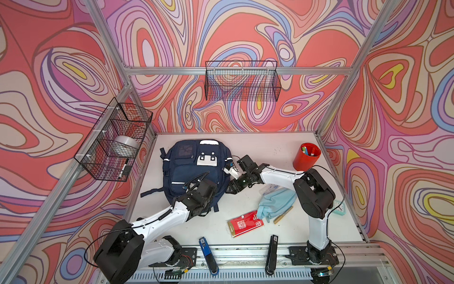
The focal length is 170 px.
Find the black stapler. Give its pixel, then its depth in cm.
(272, 249), 74.4 cm
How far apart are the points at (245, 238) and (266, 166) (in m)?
0.362
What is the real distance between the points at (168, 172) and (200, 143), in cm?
25.1
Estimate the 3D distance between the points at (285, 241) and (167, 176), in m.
0.673
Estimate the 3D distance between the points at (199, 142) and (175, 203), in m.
0.525
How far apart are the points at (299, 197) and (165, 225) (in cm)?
41.5
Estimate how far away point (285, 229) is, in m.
0.823
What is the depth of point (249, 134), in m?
1.280
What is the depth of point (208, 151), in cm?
100.6
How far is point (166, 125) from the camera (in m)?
1.226
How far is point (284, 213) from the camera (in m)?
0.869
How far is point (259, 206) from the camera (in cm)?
84.2
